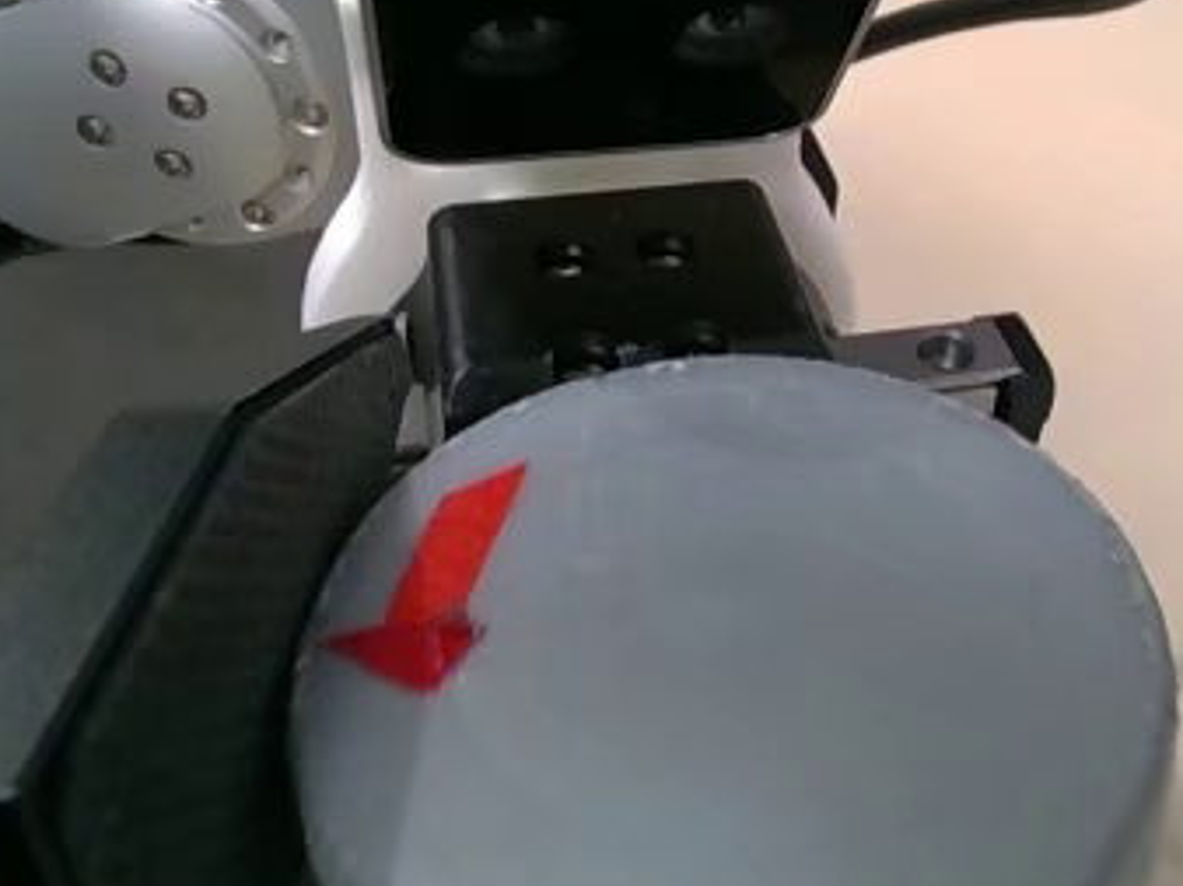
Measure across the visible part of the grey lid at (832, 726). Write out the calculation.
Real size ≈ 4.6 cm
Edges: (295, 726), (1174, 726)
Size in pixels = 1174 − 295 = 879 px
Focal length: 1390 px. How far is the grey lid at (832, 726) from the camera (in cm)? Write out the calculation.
Distance from the camera = focal length × real size ÷ size in pixels = 1390 × 4.6 ÷ 879 = 7.3 cm
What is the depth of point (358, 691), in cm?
7.3
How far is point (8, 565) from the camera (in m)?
0.064
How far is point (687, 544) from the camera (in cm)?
7.7
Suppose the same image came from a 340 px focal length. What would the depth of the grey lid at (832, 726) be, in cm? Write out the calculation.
Distance from the camera = focal length × real size ÷ size in pixels = 340 × 4.6 ÷ 879 = 1.8 cm
